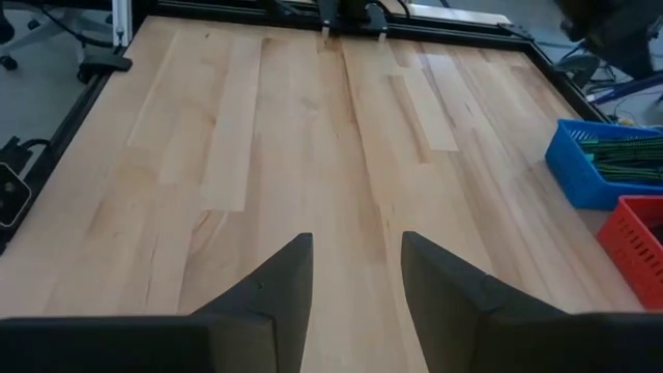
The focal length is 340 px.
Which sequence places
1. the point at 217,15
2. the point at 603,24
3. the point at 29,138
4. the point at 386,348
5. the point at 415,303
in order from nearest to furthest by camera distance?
the point at 415,303, the point at 386,348, the point at 603,24, the point at 29,138, the point at 217,15

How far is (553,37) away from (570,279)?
353.0cm

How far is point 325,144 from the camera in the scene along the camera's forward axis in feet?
1.377

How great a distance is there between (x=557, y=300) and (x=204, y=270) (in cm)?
33.6

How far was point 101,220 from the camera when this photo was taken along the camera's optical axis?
0.312m

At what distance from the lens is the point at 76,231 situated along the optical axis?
0.987ft

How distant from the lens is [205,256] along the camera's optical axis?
0.993 ft

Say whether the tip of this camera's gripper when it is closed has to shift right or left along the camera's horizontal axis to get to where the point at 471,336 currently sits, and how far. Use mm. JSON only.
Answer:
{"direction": "right", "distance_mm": 17}

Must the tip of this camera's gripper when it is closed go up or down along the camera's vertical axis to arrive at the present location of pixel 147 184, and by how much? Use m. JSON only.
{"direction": "up", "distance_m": 0.023}

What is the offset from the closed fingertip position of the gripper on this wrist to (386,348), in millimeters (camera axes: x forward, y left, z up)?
(164, -37, -111)

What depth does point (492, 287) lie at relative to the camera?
0.070 m

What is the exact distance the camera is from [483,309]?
62 millimetres

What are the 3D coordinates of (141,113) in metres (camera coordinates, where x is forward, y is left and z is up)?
(0.413, 0.232, 0.094)

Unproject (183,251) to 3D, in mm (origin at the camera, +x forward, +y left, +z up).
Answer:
(303, 131, -56)

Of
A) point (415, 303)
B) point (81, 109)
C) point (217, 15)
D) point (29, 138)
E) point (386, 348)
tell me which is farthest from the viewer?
point (217, 15)

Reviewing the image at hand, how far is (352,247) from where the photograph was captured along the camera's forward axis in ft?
1.083

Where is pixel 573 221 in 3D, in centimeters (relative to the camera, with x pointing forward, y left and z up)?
(39.5, -29.0, -3.7)

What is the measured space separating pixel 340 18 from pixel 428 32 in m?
0.173

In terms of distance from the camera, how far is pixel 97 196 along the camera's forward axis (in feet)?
1.076

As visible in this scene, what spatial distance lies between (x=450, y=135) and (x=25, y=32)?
235.5 cm

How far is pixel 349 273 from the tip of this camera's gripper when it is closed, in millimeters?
211

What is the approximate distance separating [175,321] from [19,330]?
0.051 feet

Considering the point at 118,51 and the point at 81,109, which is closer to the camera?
the point at 81,109

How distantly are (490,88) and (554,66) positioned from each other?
0.511 feet

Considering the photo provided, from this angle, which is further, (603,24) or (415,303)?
(603,24)

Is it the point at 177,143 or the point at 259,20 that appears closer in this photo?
the point at 177,143

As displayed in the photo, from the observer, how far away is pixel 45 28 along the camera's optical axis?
184.0cm
